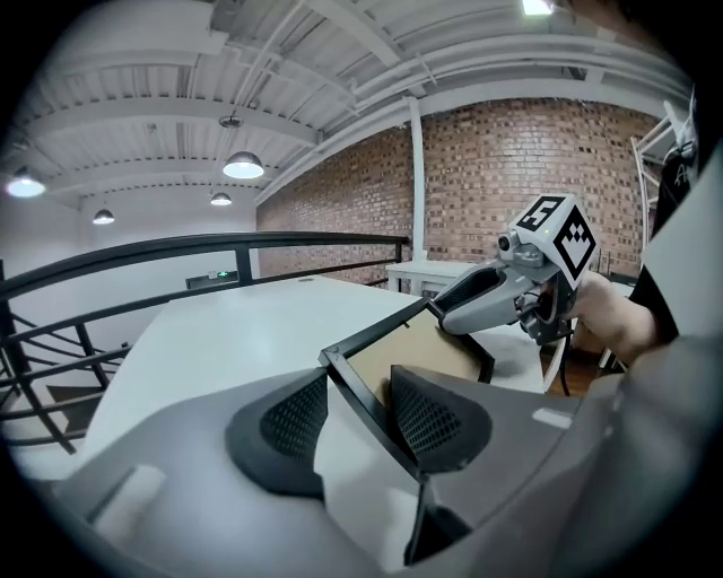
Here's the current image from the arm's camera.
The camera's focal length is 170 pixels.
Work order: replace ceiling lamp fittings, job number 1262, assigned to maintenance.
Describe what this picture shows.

A wide-angle view in a room with a brick wall and hanging lamps shows two grippers at a dark frame with a tan panel over a white table.

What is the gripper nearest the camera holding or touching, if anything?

It has the edge of a dark rectangular frame between its jaws.

Could you figure out which of pixel x=275, y=329 and pixel x=376, y=139 is farther away? Reply in plain English.

The farther one is pixel x=376, y=139.

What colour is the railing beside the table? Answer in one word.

Black

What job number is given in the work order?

Job number 1262

Is pixel x=473, y=348 nearer to the point the photo was taken from than the pendant lamp at x=244, y=167? Answer yes or no.

yes

